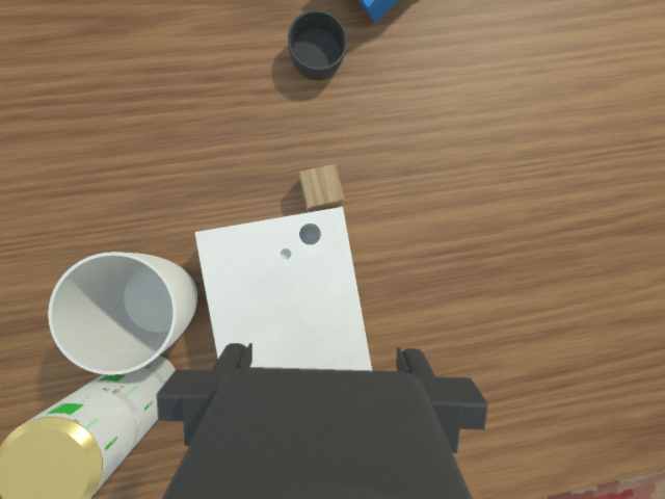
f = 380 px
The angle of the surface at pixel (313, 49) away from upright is 90 deg.
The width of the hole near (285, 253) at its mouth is 0.8 cm.
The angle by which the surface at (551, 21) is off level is 0 deg.
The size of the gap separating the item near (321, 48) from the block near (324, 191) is 8.0 cm.
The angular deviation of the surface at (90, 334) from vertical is 4 deg.
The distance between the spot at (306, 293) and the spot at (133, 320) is 15.2 cm.
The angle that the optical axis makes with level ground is 85 deg.
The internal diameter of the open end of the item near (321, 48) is 4.6 cm.
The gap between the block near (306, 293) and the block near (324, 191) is 0.5 cm.
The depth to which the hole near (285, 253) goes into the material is 0.6 cm.
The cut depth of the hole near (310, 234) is 3.3 cm.
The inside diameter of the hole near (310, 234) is 1.7 cm.
